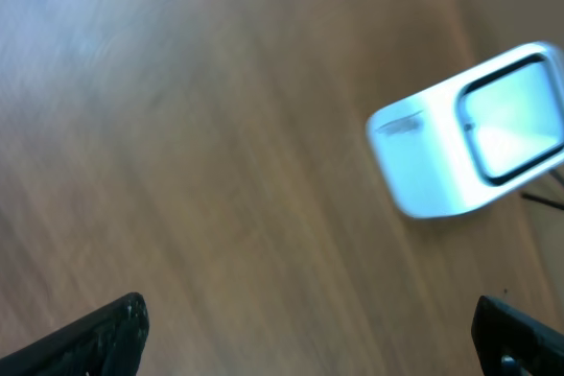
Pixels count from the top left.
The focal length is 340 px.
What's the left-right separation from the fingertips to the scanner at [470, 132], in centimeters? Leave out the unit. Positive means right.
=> 10.5
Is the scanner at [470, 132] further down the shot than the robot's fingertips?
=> no
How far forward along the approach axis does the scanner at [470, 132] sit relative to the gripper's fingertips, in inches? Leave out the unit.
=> 5.8
